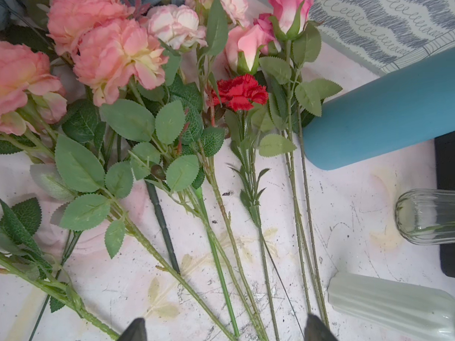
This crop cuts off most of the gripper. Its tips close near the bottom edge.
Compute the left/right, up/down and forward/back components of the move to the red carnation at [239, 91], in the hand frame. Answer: The fingertips will meet the red carnation at [239, 91] after a gripper-frame move of 1.6 cm to the right, 5.1 cm up and 24.3 cm forward.
